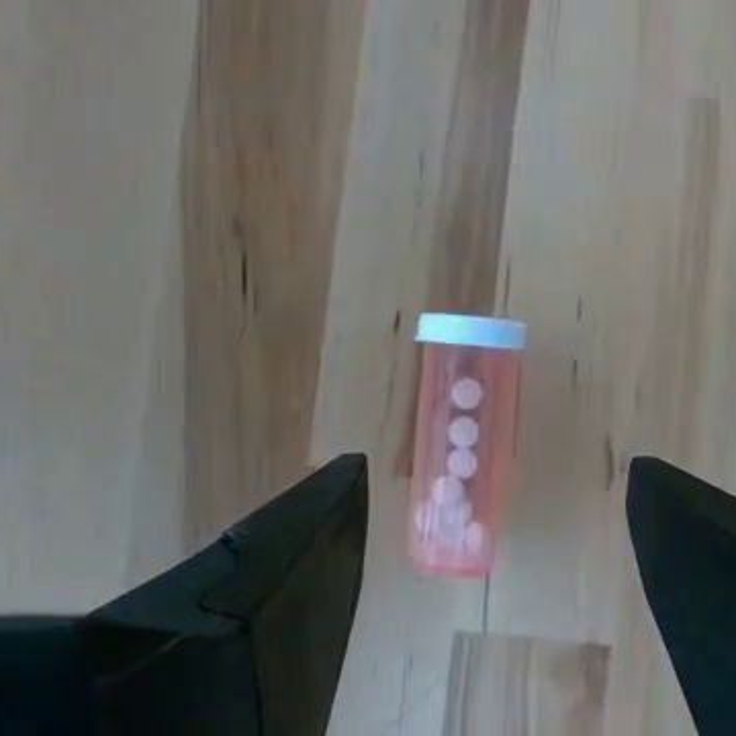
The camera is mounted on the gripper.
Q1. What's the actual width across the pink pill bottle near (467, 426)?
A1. 27 millimetres.

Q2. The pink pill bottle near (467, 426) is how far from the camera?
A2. 178 millimetres.

